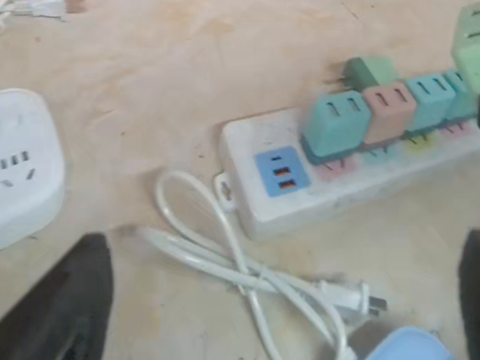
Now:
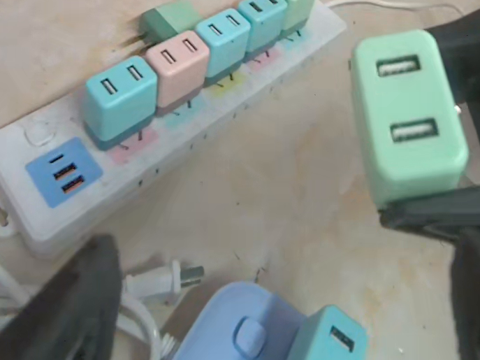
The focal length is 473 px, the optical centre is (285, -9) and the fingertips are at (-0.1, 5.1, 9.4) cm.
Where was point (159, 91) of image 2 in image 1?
[368, 128]
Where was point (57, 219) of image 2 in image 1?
[273, 208]
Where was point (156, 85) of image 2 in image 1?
[368, 121]
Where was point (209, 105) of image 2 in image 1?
[402, 156]
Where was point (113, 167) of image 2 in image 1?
[318, 182]
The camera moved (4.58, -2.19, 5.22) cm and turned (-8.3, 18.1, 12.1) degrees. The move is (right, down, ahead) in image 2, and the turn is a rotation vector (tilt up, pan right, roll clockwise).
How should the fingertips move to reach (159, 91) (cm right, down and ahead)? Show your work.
Same point in image 1: (368, 128)
Lens distortion: small
Corrected for the turn = (368, 128) rotated by (8.3, -18.1, -12.1) degrees = (237, 51)
Shift in x = 237 − 159 = 78 px
Pixels from centre = 237 − 285 = -48 px
Depth = (focal length × move right − pixels from centre × move ahead) ÷ shift = (473 × 4.58 − (-48) × 5.22) ÷ 78 = (2166.34 − (-250.56)) ÷ 78 = 2416.9 ÷ 78 = 31.0 cm
Right of the camera ≈ -8.3 cm
Down from the camera ≈ 6.2 cm
Offset = (right, down, depth) − fingertips = (-8.3, 6.2, 31.0) − (-0.1, 5.1, 9.4) = (-8.2, 1.1, 21.6) cm
Between the fingers? no
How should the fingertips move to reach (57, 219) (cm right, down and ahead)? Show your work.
Same point in image 1: (273, 208)
Lens distortion: small
Corrected for the turn = (273, 208) rotated by (8.3, -18.1, -12.1) degrees = (163, 151)
Shift in x = 163 − 57 = 106 px
Pixels from centre = 163 − 285 = -122 px
Depth = (focal length × move right − pixels from centre × move ahead) ÷ shift = (473 × 4.58 − (-122) × 5.22) ÷ 106 = (2166.34 − (-636.84)) ÷ 106 = 2803.18 ÷ 106 = 26.4 cm
Right of the camera ≈ -12.8 cm
Down from the camera ≈ 12.0 cm
Offset = (right, down, depth) − fingertips = (-12.8, 12.0, 26.4) − (-0.1, 5.1, 9.4) = (-12.7, 6.9, 17.0) cm
Between the fingers? no
